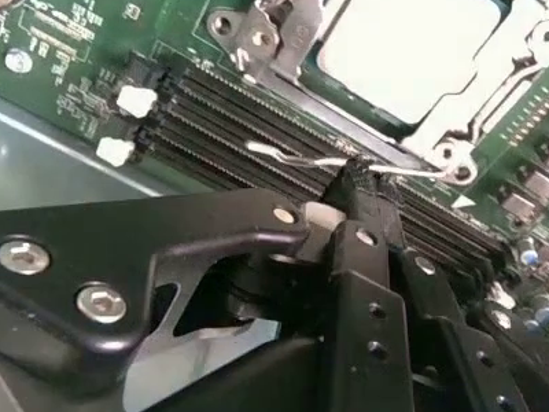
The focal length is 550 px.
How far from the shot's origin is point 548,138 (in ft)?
0.58

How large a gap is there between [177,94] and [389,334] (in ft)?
0.39

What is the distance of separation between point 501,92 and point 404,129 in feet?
0.11

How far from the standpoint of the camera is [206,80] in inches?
7.05

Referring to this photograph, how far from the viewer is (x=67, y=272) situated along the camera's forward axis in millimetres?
73

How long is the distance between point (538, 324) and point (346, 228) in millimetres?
140

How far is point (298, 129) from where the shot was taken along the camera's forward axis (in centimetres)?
18.6

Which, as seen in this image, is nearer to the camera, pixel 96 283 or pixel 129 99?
pixel 96 283

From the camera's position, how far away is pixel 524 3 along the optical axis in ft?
0.49

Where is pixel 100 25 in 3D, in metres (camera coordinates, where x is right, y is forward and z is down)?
(-0.054, 0.176, -0.056)

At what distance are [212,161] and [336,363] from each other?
0.425 feet

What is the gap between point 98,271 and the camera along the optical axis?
76 mm

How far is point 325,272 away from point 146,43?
0.11 metres

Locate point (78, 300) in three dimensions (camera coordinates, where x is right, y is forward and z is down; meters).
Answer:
(-0.024, 0.070, 0.012)

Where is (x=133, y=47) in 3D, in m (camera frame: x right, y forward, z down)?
(-0.044, 0.179, -0.050)

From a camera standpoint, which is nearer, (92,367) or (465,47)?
(92,367)

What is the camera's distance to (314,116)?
0.18 metres

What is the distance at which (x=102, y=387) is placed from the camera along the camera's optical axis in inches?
2.77

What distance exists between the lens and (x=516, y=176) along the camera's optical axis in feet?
0.61

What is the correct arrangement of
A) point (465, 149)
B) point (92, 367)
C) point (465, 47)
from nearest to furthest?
point (92, 367)
point (465, 47)
point (465, 149)

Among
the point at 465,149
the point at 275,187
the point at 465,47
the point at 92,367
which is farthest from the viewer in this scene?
the point at 275,187

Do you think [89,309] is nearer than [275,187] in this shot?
Yes

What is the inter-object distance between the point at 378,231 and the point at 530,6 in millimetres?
82
